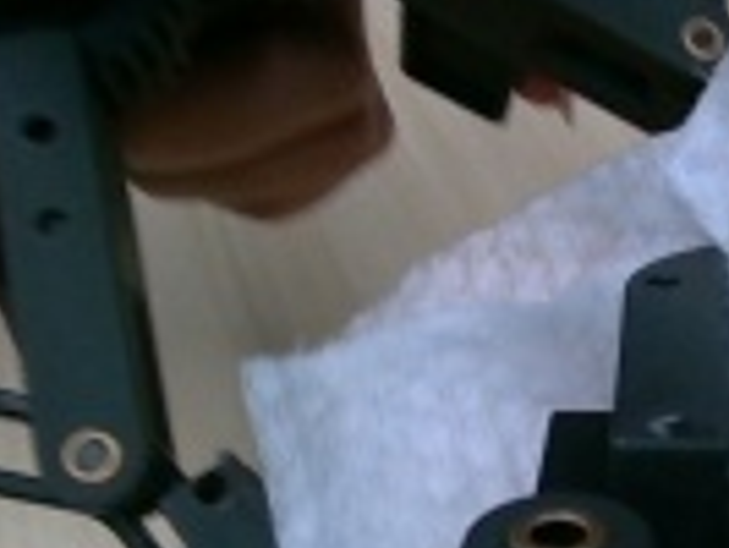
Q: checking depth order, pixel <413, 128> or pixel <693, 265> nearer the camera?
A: pixel <693, 265>
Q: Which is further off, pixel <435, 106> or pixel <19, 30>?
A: pixel <435, 106>
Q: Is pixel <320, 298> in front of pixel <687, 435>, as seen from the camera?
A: no
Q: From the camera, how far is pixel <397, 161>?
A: ~318 millimetres
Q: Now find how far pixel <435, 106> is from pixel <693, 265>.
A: ~240 millimetres
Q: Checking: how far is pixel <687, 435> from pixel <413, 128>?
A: ~259 millimetres
